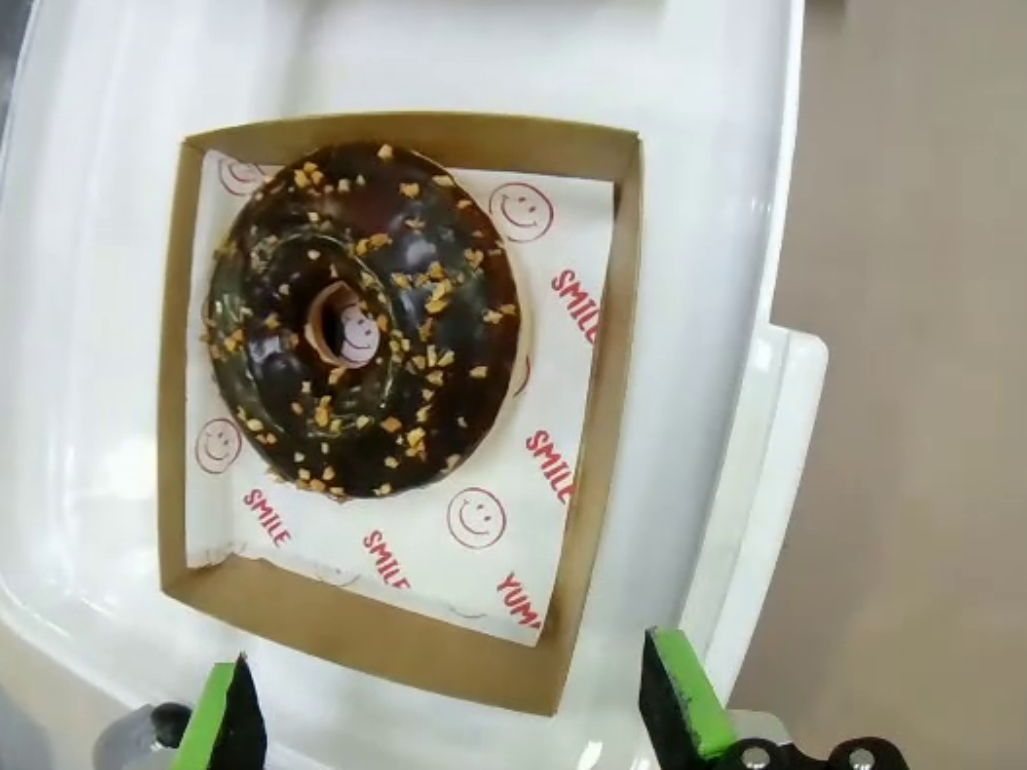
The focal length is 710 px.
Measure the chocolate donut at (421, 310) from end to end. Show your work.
Actual span ~ 8.8 cm
Edge pixels: (308, 157), (418, 486)
Apparent span = sqrt((418 - 308)**2 + (486 - 157)**2) = 347 px
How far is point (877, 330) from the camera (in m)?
0.159
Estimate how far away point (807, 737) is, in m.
0.180
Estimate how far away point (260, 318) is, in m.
0.180
